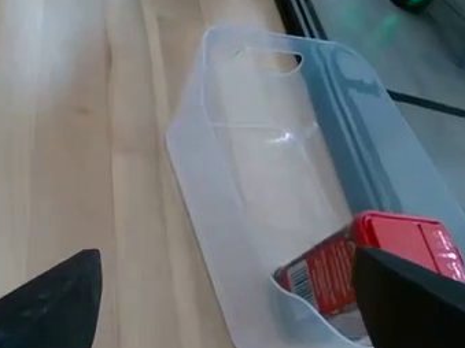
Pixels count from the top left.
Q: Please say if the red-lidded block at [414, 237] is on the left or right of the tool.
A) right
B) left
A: A)
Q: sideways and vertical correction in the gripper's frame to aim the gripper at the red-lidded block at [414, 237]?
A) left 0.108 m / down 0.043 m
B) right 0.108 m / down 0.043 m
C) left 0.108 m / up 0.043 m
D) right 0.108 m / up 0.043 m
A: B)
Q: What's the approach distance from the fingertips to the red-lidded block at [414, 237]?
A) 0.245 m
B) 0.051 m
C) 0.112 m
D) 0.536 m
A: C)
